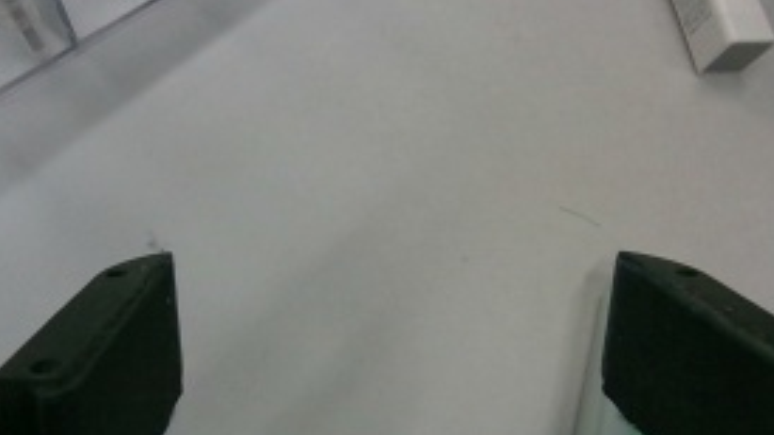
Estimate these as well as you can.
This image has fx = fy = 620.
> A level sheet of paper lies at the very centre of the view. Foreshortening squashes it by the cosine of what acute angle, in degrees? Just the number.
27
